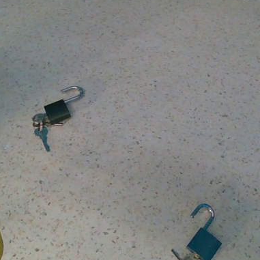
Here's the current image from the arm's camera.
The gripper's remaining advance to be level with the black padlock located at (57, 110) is twenty-six centimetres.
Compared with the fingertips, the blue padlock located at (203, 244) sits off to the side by seven centimetres to the right.
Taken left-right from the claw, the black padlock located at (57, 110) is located ten centimetres to the left.
